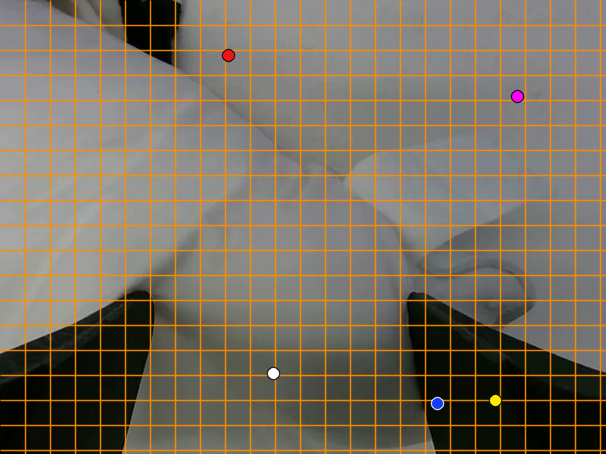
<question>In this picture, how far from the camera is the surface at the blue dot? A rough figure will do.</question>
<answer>5 in</answer>
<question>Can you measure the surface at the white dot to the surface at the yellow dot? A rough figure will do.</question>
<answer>3 in</answer>
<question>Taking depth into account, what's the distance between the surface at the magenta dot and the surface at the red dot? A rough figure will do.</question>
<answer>9 in</answer>
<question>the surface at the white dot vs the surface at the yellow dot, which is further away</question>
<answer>the surface at the white dot</answer>
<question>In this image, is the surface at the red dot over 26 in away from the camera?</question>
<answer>nope</answer>
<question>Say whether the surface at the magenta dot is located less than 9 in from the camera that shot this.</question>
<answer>nope</answer>
